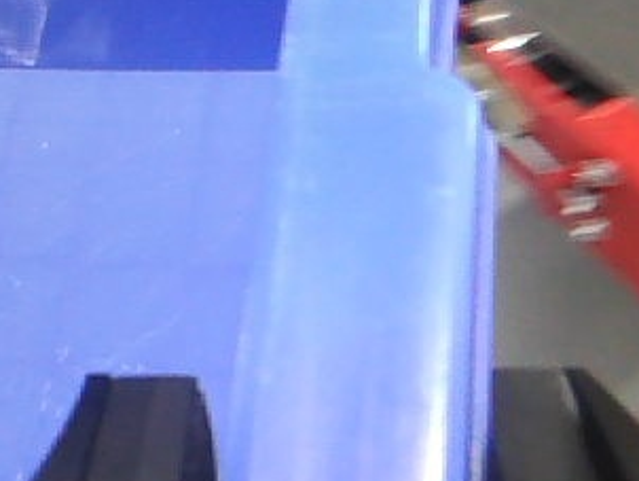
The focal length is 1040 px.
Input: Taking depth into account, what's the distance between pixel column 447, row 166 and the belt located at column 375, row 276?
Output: Roughly 0.5 in.
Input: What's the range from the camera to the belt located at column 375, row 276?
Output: The depth is 4.4 in.
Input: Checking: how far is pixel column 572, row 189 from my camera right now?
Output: Roughly 25.4 in from the viewpoint.
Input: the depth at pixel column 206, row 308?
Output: About 11.1 in.
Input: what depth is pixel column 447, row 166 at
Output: That's 4.4 in.
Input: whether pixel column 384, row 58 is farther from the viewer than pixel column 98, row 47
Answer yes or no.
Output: No.
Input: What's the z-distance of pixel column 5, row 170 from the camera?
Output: It's about 11.9 in away.
